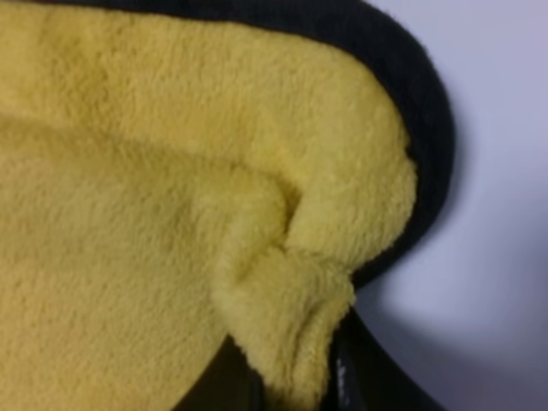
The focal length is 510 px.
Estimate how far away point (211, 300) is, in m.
0.110
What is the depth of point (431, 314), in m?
0.115
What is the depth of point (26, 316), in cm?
11.4
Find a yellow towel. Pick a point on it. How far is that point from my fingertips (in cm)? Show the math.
Where the fingertips would meet: pixel (292, 341), depth ≈ 12.0 cm
Yellow towel: pixel (204, 175), depth ≈ 11.0 cm
Forward = object depth - fingertip depth = 11.0 - 12.0 = -1.0 cm
Right of the fingertips ≈ -1.9 cm
Down from the fingertips ≈ -3.8 cm
Straight-line distance = sqrt(forward^2 + right^2 + down^2) = sqrt((-1.0)^2 + (-1.9)^2 + (-3.8)^2) = 4.4 cm
